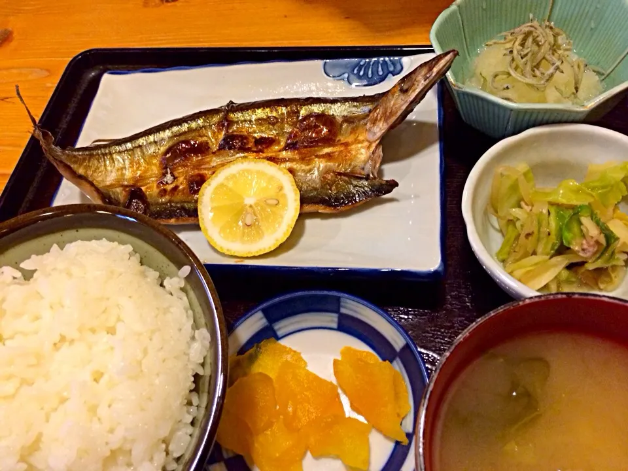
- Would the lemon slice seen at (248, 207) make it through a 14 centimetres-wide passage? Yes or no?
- Yes
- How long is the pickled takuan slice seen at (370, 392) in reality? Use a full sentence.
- A ruler laid along the pickled takuan slice seen at (370, 392) would read about 5.2 centimetres.
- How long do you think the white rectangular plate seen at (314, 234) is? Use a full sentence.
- Lengthwise, the white rectangular plate seen at (314, 234) comes in at around 20.8 centimetres.
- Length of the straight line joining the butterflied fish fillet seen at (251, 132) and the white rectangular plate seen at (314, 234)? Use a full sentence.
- The distance from the butterflied fish fillet seen at (251, 132) to the white rectangular plate seen at (314, 234) is 7.2 centimetres.
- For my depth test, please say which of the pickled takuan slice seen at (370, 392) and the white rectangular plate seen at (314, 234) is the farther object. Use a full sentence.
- Of the two, the pickled takuan slice seen at (370, 392) and the white rectangular plate seen at (314, 234), the farther is the white rectangular plate.
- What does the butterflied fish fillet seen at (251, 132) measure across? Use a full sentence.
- Width-wise, the butterflied fish fillet seen at (251, 132) comes in at 6.9 centimetres.
